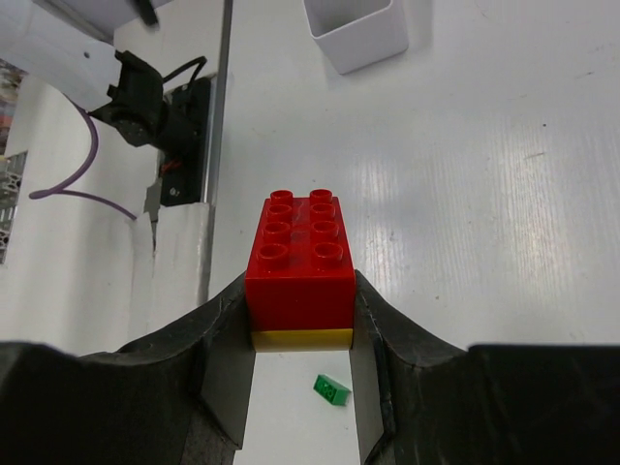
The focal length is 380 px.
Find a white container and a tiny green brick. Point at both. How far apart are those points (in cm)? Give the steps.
White container: pixel (358, 33), depth ≈ 40.8 cm
Tiny green brick: pixel (332, 391), depth ≈ 36.4 cm
Gap in the image plane ≈ 36.9 cm
Depth gap = 40.8 − 36.4 = 4.4 cm
Straight-line distance = √(gap in the image plane² + depth gap²) = √(36.9² + 4.4²) = 37.2 cm
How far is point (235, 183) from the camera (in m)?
0.509
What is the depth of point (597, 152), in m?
0.329
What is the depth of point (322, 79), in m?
0.487
